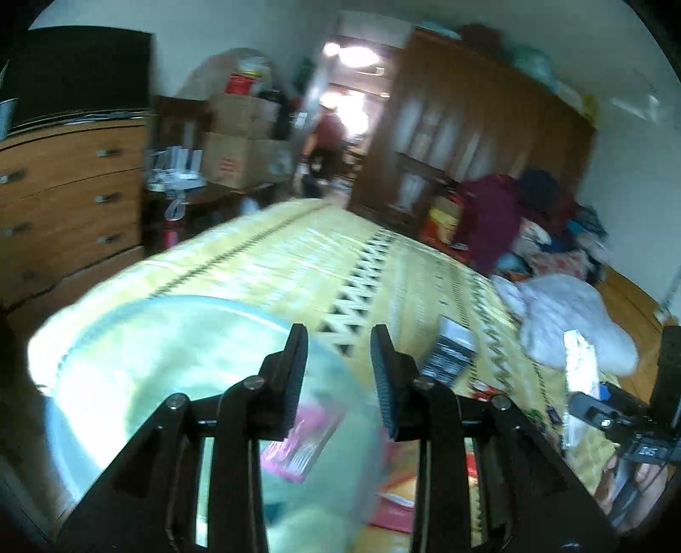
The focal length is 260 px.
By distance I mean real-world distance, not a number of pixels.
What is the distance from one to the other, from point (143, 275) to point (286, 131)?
187.8cm

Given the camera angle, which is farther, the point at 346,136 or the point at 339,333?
the point at 346,136

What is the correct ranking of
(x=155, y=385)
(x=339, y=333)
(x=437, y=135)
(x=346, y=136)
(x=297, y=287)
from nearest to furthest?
(x=155, y=385)
(x=339, y=333)
(x=297, y=287)
(x=437, y=135)
(x=346, y=136)

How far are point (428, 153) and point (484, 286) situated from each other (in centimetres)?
128.0

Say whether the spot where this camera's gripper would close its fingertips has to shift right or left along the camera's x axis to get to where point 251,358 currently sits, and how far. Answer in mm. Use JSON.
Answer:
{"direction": "left", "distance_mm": 144}

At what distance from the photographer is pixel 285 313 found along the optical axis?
553 millimetres

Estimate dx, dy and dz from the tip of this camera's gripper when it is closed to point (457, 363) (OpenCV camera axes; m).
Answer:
(0.190, 0.111, 0.230)

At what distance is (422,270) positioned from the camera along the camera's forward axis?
3.453ft

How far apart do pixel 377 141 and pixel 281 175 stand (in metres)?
0.857

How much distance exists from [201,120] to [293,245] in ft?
4.061

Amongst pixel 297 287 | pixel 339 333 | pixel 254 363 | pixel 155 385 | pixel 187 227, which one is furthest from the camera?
pixel 187 227

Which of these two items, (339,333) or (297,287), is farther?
(297,287)

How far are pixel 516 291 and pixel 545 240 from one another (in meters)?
0.770

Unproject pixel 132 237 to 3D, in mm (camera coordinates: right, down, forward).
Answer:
(-920, -149, 908)

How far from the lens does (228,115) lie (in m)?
1.336

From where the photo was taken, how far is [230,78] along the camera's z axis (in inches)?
51.81

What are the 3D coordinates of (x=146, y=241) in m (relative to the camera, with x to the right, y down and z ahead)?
(-1.021, -0.158, 1.132)

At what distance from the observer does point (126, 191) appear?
0.778 m

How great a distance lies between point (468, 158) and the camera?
182.0cm

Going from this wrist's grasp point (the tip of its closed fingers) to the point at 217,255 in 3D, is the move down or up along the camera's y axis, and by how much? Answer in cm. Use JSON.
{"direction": "up", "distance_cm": 7.6}

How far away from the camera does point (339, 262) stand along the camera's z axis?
2.771 feet

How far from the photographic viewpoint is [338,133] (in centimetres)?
387.3

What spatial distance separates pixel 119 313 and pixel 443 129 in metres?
2.285

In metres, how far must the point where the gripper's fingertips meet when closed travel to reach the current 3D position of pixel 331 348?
0.404

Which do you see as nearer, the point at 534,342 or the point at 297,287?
the point at 297,287

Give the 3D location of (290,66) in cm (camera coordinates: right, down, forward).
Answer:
(-44.2, -196.1, 192.3)

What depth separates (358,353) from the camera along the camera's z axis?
0.527 meters
